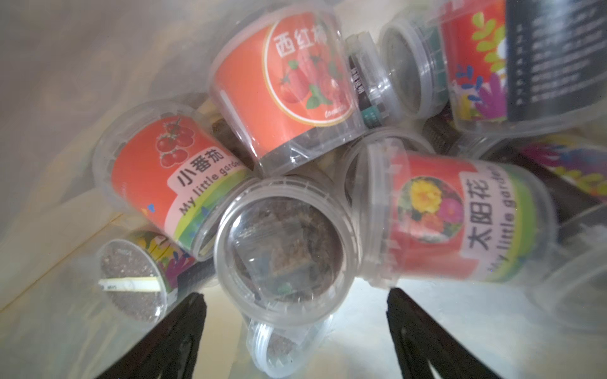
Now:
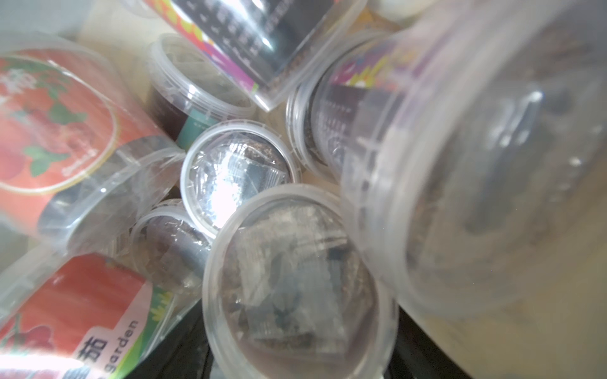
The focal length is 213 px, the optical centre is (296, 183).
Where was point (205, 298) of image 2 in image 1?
moved
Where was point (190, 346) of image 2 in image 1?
on the gripper
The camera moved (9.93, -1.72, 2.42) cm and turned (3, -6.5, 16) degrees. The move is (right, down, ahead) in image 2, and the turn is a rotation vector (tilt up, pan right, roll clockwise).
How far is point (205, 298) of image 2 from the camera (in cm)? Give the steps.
Same point in image 1: it moved, so can't triangulate
Depth ≈ 7.7 cm
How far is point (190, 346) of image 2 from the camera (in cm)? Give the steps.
Same point in image 1: it moves with the camera, so can't triangulate
Depth ≈ 7.0 cm
